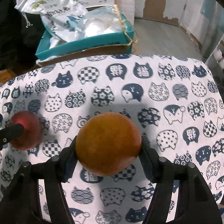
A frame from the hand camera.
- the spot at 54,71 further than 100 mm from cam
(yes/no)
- Yes.
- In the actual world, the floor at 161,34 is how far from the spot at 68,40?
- Close to 1073 mm.
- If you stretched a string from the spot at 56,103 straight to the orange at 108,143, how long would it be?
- Somewhere around 156 mm.
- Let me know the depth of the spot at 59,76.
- Looks like 190 mm.
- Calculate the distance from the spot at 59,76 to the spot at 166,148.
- My estimate is 243 mm.
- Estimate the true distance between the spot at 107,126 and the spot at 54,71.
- 185 mm
